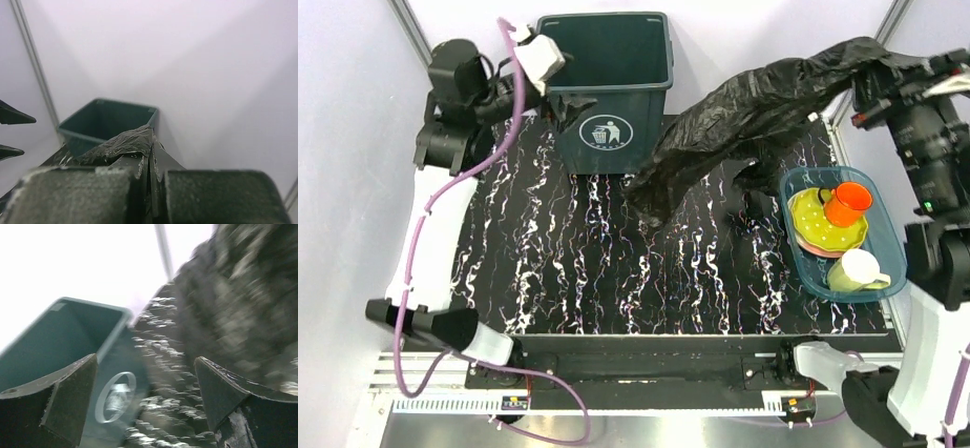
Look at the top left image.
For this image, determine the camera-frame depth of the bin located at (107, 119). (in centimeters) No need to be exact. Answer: Roughly 88 cm.
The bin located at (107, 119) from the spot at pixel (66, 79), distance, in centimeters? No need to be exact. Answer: Roughly 28 cm.
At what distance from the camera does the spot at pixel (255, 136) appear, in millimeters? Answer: Roughly 661 mm.
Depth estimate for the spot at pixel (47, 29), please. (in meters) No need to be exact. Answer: Roughly 0.77 m.
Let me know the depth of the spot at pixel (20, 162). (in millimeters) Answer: Roughly 917 mm.
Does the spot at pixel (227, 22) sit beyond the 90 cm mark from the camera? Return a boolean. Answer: False
